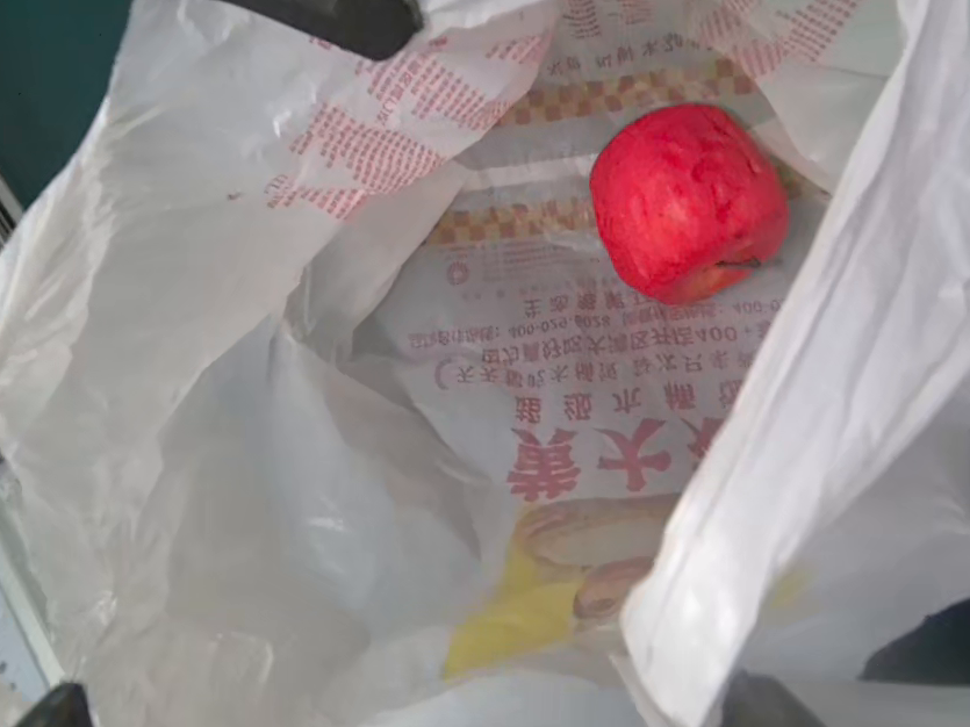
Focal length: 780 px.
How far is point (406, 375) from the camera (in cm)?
32.8
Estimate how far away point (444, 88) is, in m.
0.196
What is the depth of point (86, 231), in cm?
16.9
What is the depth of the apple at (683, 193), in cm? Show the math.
Actual size ≈ 6.8 cm
Endpoints: (644, 116), (729, 285)
Apparent size = √((729 − 644)² + (285 − 116)²) = 189 px
Distance from the camera = focal length × actual size ÷ apparent size = 780 × 6.8 ÷ 189 = 28.1 cm
